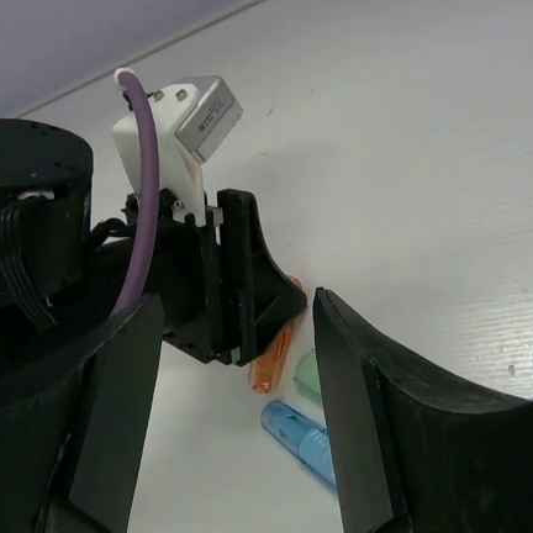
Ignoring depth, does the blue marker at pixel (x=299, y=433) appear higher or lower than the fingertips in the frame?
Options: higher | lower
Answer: lower
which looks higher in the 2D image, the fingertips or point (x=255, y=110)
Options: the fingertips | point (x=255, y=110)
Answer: point (x=255, y=110)
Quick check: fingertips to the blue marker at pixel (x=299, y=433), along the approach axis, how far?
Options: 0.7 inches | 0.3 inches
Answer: 0.7 inches
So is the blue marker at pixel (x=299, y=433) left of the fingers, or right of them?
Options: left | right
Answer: right
